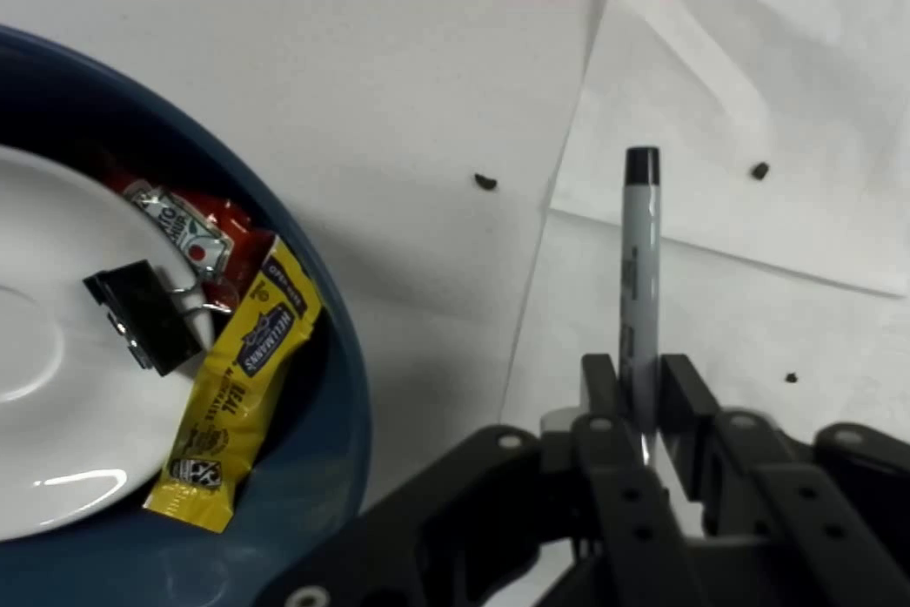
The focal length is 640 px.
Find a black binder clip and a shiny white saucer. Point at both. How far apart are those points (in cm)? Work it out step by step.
Black binder clip: at (143, 318), depth ≈ 19.2 cm
Shiny white saucer: at (50, 435), depth ≈ 21.1 cm
Offset across the image ≈ 5.7 cm
Depth offset = 21.1 - 19.2 = 1.9 cm
Straight-line distance = √(offset across the image² + depth offset²) = √(5.7² + 1.9²) = 6.0 cm
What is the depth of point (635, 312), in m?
0.171
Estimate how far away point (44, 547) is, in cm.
21.7
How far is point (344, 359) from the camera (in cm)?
18.9
